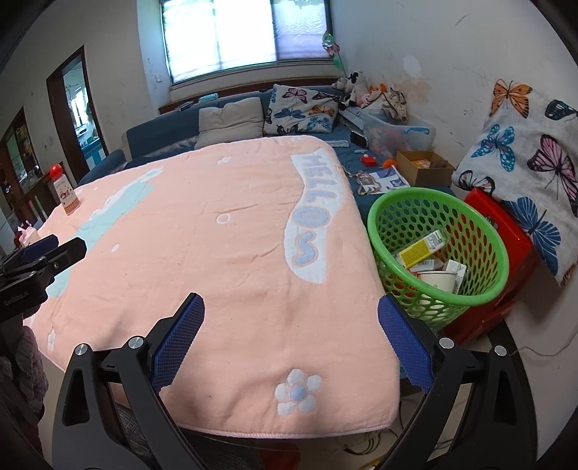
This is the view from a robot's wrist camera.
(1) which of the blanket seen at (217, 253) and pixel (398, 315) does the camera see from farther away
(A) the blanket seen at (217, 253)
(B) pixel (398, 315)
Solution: (A) the blanket seen at (217, 253)
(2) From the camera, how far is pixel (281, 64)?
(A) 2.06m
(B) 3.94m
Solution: (A) 2.06m
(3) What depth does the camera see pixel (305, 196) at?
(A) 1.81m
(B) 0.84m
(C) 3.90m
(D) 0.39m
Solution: (D) 0.39m
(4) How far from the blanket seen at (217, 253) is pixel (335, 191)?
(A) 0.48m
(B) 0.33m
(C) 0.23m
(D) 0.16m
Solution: (C) 0.23m
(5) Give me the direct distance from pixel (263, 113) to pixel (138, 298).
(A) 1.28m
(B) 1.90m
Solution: (B) 1.90m
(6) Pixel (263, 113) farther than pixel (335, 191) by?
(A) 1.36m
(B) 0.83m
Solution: (A) 1.36m
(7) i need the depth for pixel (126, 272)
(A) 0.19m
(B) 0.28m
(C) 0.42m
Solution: (B) 0.28m
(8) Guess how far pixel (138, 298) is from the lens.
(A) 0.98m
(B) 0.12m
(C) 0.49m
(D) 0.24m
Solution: (D) 0.24m
